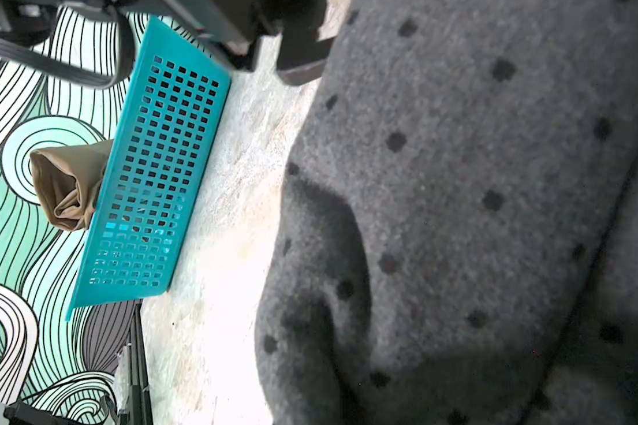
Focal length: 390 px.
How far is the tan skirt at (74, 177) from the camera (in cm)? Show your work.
True size ≈ 8.3 cm
Opposite edges: (70, 146), (81, 229)
Size in pixels = √((81 − 70)² + (229 − 146)²) = 84 px
Distance = focal length × true size ÷ size in pixels = 390 × 8.3 ÷ 84 = 38.5 cm
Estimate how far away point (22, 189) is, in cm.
60.3
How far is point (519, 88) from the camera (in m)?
0.070
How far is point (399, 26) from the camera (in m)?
0.078
